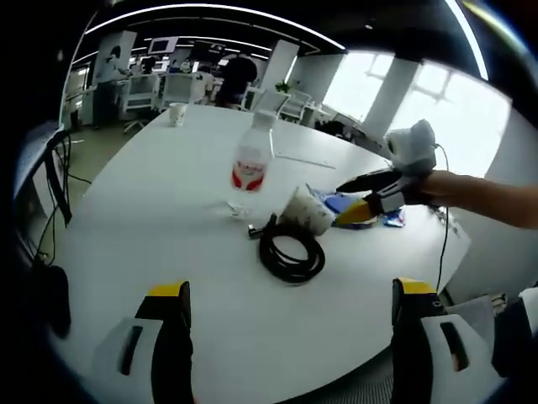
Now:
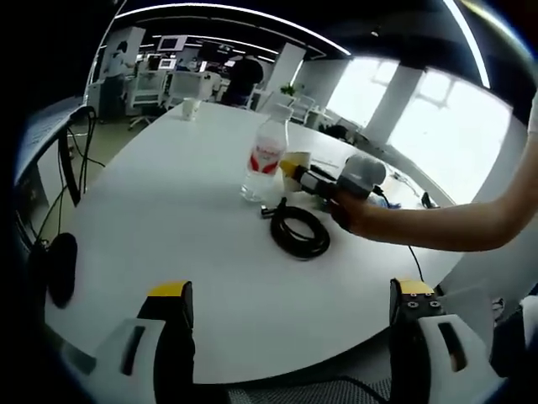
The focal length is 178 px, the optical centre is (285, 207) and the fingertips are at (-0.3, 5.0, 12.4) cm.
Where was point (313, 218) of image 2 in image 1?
[307, 233]
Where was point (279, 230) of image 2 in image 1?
[268, 253]
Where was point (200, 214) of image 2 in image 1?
[184, 238]
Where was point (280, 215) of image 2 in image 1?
[269, 235]
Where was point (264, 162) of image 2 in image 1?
[247, 178]
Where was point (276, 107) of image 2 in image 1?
[259, 115]
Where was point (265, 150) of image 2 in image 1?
[247, 165]
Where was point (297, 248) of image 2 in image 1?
[287, 273]
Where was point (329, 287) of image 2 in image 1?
[324, 312]
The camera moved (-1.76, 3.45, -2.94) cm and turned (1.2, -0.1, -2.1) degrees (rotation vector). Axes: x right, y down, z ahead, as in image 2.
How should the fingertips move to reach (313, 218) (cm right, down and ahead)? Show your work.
Match in image 1: (307, 233)
Lens distortion: small
Corrected for the turn = (307, 233) rotated by (-1.2, 0.1, 2.1) degrees = (306, 238)
Shift in y = 238 - 218 = 20 px
Pixels from centre = 238 - 207 = 31 px
Depth = (focal length · move down - pixels from centre · move ahead) / shift = (178 · 3.45 - 31 · (-2.94)) / 20 = (614.1 - (-91.14)) / 20 = 705.24 / 20 = 35.3 cm
Right of the camera ≈ 5.8 cm
Down from the camera ≈ 2.2 cm
Offset = (right, down, depth) - fingertips = (5.8, 2.2, 35.3) - (-0.3, 5.0, 12.4) = (6.1, -2.8, 22.9) cm
If I closed now, would that point be between the fingertips? no
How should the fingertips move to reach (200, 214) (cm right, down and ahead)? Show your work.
Match in image 1: (184, 238)
Lens distortion: too large to triangulate
Depth by eye ≈ 25.8 cm
Right of the camera ≈ -13.3 cm
Down from the camera ≈ 1.1 cm
Offset = (right, down, depth) - fingertips = (-13.3, 1.1, 25.8) - (-0.3, 5.0, 12.4) = (-13.0, -3.9, 13.4) cm
If I closed now, would that point be between the fingertips? no
